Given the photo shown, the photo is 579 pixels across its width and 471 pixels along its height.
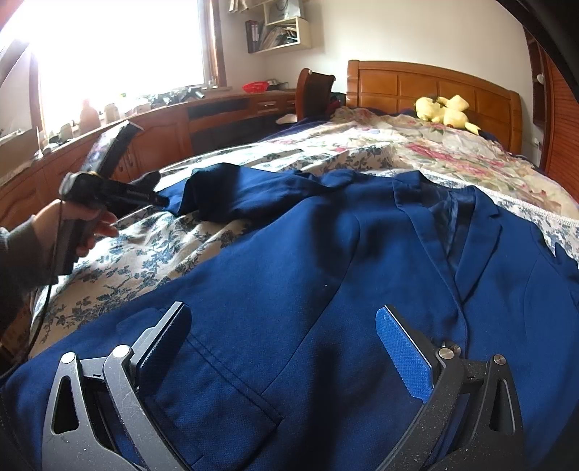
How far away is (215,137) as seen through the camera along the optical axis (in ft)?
4.17

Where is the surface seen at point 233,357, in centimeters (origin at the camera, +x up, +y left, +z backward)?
(-7.1, 3.0, -11.9)

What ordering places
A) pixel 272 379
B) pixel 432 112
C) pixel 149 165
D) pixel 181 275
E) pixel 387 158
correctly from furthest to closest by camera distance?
pixel 432 112
pixel 149 165
pixel 387 158
pixel 181 275
pixel 272 379

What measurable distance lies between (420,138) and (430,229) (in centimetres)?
100.2

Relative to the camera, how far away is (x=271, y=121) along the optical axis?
5.009 feet

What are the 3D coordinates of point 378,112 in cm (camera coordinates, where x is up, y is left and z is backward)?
(89.3, -66.1, -126.8)

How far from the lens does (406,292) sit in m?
0.17

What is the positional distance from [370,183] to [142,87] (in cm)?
162.8

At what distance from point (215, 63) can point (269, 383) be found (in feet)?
6.60

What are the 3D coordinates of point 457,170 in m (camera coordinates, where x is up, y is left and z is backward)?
(0.205, -0.512, -0.484)

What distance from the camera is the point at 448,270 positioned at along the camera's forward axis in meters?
0.18

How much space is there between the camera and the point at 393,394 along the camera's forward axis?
96 mm

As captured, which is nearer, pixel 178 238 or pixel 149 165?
pixel 178 238

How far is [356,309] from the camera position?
0.481 feet

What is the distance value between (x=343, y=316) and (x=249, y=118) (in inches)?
59.92

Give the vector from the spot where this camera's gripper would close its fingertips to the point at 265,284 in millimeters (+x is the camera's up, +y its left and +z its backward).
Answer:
(2, 15, -44)

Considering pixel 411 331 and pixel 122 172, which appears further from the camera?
pixel 122 172

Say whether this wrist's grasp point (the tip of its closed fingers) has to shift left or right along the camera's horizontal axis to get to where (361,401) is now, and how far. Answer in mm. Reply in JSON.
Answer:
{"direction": "right", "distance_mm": 43}

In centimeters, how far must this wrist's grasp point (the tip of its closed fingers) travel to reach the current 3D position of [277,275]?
5.0

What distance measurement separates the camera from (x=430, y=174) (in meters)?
0.43

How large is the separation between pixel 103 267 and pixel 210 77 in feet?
6.09

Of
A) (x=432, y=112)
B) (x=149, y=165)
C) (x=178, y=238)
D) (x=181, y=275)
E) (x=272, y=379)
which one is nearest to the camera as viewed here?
(x=272, y=379)

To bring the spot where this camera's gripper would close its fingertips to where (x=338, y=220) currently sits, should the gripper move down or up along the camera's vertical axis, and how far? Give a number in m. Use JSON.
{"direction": "up", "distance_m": 0.059}

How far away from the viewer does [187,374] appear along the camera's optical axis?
0.351ft

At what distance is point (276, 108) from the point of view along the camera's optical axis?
1502mm

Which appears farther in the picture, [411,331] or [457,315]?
[457,315]
